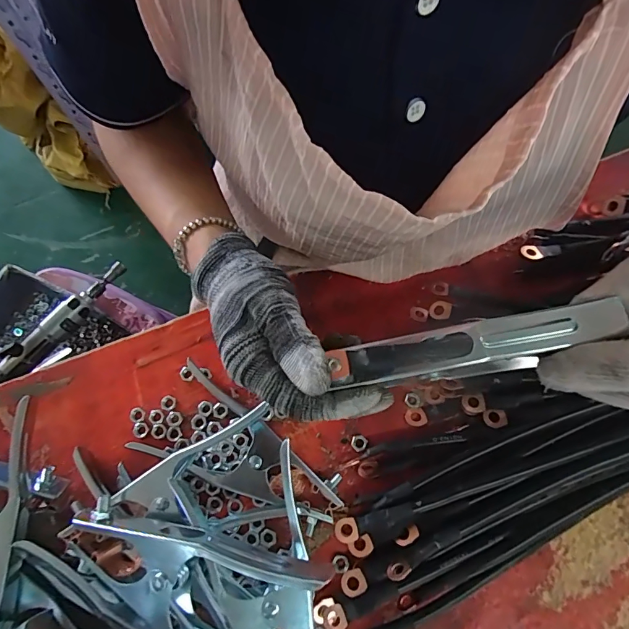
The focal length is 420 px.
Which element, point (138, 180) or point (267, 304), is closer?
point (267, 304)

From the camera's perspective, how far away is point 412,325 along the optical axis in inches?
14.28

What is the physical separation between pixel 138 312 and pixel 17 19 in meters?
0.64

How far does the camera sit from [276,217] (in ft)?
0.91

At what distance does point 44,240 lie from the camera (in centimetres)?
121.9

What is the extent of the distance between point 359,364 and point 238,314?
0.07 metres

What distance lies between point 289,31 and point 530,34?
0.349 feet

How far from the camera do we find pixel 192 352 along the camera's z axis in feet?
1.17

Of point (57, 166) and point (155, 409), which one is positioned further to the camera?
point (57, 166)

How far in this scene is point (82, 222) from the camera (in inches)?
49.23

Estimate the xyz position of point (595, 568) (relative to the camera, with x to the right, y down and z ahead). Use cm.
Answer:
(20.1, 18.2, 30.3)

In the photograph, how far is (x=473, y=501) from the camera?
0.29 metres

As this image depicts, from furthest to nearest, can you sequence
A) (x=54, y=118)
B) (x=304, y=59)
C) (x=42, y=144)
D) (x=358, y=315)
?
(x=42, y=144) > (x=54, y=118) > (x=358, y=315) > (x=304, y=59)

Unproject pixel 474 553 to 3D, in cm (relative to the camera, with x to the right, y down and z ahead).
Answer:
(10.9, 16.4, 28.6)

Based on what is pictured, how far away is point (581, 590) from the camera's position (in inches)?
11.73

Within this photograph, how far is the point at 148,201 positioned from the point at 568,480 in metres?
0.36

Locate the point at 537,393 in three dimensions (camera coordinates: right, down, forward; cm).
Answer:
(16.5, 5.9, 31.6)

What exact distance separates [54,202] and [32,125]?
0.705 feet

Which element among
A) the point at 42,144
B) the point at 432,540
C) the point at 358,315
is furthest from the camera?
the point at 42,144

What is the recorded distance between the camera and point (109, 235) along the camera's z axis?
123.7cm

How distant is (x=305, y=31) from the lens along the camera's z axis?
19.1 cm

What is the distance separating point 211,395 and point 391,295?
0.18 metres
